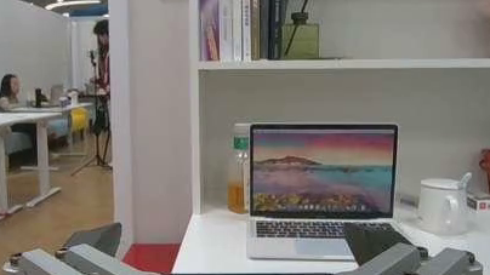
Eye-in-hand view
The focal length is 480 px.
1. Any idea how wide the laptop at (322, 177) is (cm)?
About 29.8 cm
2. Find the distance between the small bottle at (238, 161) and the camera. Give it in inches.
About 42.8 in
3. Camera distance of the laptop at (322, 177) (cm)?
About 100.0 cm
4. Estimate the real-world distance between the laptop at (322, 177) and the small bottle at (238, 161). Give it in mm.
About 193 mm
